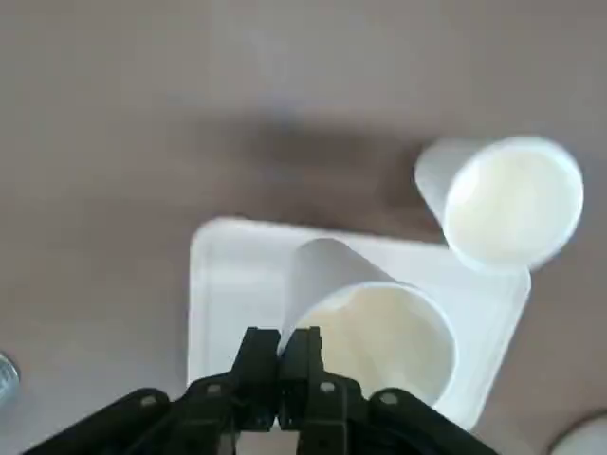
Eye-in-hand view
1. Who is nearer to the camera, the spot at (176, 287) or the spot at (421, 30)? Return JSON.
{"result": "spot at (421, 30)"}
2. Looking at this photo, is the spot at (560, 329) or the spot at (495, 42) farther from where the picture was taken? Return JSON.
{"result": "spot at (560, 329)"}
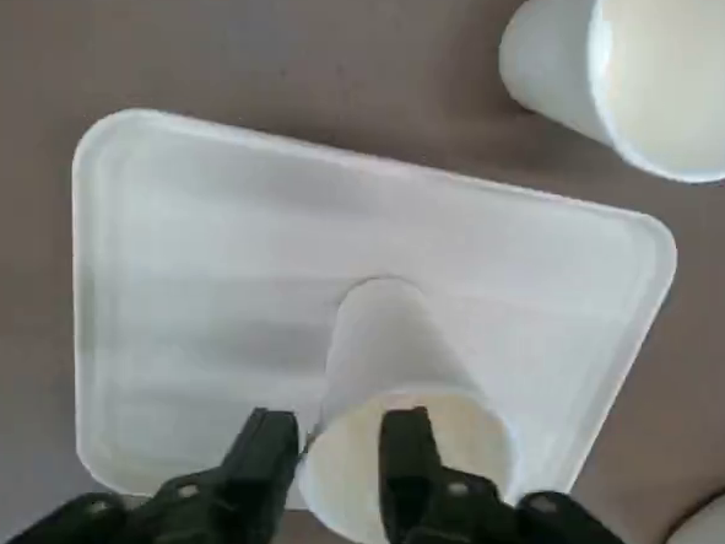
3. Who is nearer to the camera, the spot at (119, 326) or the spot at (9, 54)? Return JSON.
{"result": "spot at (9, 54)"}
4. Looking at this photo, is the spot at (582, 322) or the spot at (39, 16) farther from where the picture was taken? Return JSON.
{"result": "spot at (582, 322)"}
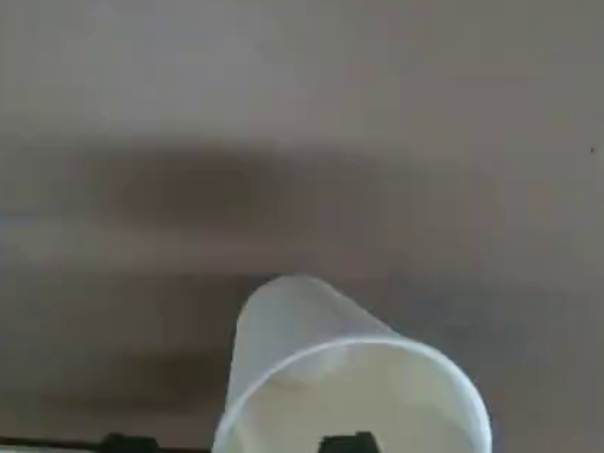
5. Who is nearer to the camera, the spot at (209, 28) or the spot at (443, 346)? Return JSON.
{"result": "spot at (209, 28)"}
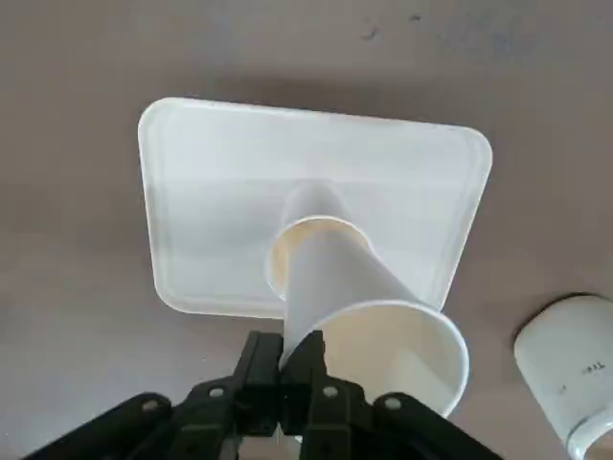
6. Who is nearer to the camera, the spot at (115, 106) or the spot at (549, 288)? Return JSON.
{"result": "spot at (115, 106)"}
